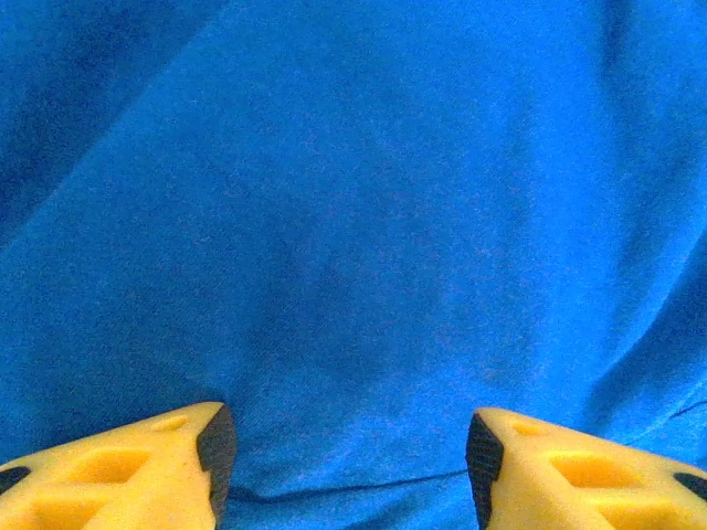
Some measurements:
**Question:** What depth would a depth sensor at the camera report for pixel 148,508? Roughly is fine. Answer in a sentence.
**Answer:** It's about 2in away.

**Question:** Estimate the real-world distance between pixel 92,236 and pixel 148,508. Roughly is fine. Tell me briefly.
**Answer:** 2in

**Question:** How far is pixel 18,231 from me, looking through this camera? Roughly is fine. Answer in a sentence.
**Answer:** It's about 3in away.

